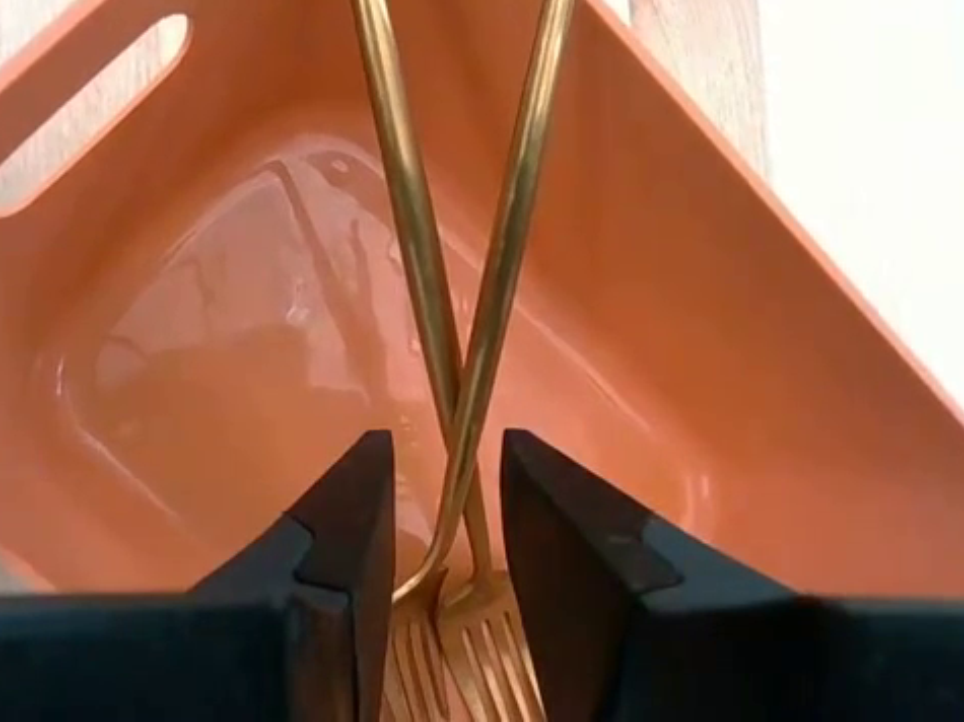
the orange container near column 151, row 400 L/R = left
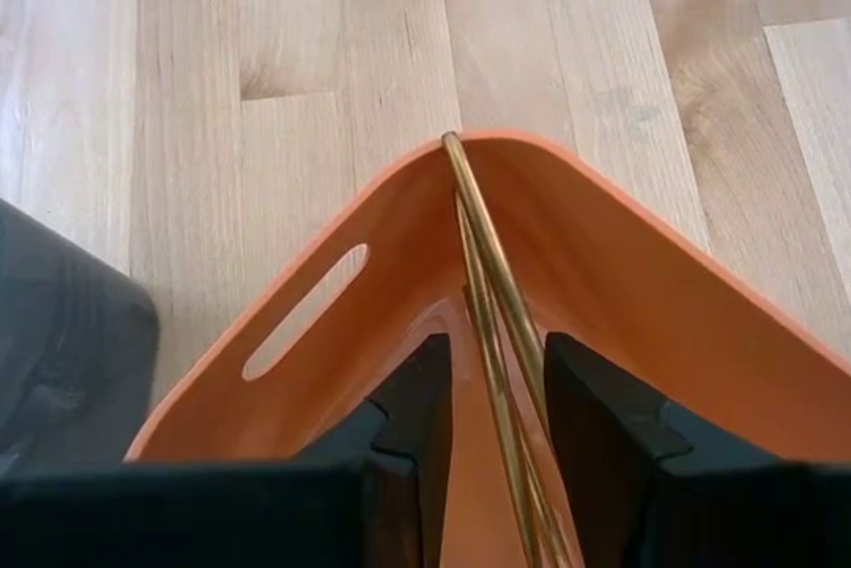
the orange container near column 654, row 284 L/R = right
